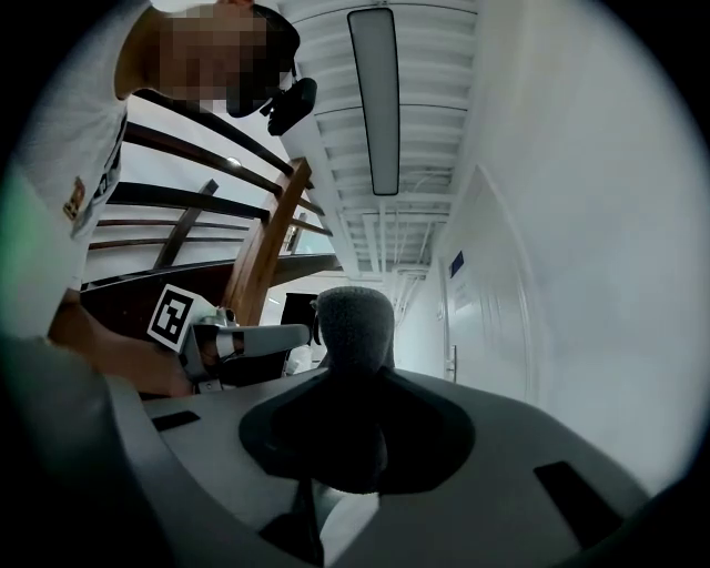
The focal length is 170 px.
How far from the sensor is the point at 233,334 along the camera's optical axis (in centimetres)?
15.5

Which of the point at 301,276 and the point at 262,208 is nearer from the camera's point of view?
the point at 262,208

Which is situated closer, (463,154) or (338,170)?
(463,154)

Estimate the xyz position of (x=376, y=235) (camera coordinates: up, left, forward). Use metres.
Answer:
(0.621, -0.238, 2.102)

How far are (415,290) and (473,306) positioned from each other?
2.157 meters

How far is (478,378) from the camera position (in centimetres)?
79.3

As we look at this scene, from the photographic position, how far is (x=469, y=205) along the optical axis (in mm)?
1014

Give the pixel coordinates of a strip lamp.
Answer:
[375,100]

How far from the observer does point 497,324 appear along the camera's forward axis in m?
0.701

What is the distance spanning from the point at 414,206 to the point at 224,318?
1762mm

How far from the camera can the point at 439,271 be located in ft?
5.630

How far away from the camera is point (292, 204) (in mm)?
1005

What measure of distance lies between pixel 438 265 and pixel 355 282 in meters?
1.850

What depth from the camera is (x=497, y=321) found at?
2.313 ft

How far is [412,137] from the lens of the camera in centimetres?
108.5

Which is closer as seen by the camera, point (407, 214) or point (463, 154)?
point (463, 154)

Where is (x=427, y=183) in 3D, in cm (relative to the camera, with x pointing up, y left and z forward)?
(100.0, -69.2, 145.0)

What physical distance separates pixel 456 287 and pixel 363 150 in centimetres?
146.4
